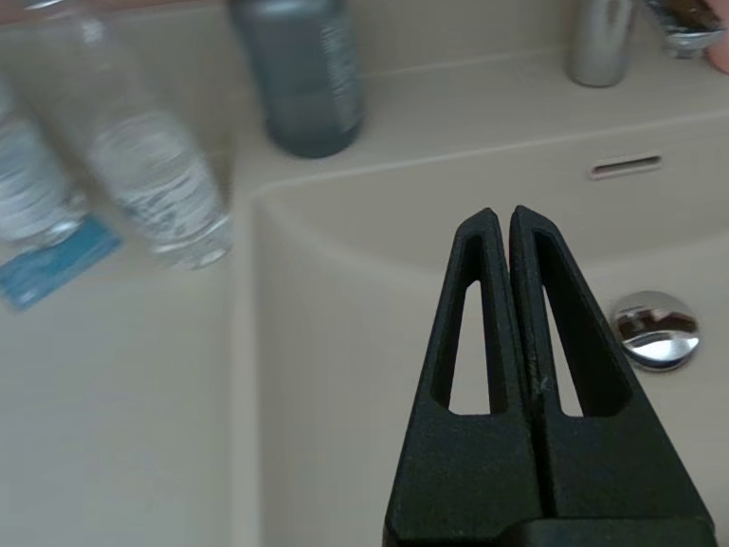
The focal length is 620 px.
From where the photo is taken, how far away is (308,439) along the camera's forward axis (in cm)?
37.4

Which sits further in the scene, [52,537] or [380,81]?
[380,81]

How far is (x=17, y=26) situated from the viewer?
0.47 meters

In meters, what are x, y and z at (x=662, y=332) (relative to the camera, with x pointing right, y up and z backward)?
(0.234, -0.047, -0.453)

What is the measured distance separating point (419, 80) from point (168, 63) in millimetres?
199

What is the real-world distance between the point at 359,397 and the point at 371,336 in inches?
2.22

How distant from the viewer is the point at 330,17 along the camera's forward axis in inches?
15.26

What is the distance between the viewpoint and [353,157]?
0.46 meters

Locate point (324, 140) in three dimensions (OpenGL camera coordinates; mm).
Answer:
(-28, 98, -453)

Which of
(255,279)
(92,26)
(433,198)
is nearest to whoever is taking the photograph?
(92,26)

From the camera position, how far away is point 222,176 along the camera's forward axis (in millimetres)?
503

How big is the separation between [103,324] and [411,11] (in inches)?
13.05

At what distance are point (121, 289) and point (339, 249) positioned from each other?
0.16m

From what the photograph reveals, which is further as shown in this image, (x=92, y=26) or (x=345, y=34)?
(x=345, y=34)

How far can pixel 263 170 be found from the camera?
46.5cm

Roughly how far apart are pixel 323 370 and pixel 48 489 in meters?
0.17

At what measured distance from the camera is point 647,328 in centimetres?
45.7

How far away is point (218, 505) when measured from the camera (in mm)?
371

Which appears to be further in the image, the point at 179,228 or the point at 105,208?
the point at 105,208

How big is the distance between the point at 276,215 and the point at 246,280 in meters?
0.08

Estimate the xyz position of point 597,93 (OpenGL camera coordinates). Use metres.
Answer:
(0.190, 0.148, -0.473)

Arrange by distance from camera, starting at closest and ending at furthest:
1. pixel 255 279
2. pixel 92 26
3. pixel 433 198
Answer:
1. pixel 92 26
2. pixel 255 279
3. pixel 433 198

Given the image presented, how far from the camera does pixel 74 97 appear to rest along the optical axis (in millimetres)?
369
